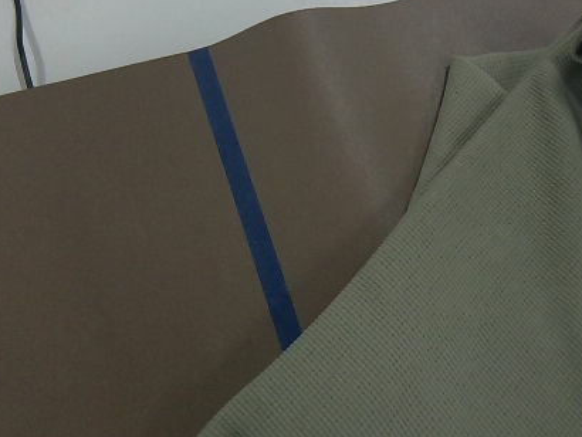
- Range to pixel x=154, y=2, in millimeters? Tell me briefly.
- The camera sees pixel x=154, y=2 at a depth of 467 mm.
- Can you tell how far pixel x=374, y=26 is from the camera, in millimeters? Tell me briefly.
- Looking through the camera, pixel x=374, y=26 is about 335 mm away.
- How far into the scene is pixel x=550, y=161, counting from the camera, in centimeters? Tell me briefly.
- Along the camera's viewing axis, pixel x=550, y=161 is 30.9 cm out.
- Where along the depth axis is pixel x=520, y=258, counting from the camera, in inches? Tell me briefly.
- From the lens, pixel x=520, y=258 is about 11.5 in away.
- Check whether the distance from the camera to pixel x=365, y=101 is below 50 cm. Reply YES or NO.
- YES
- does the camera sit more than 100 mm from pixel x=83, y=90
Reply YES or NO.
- YES
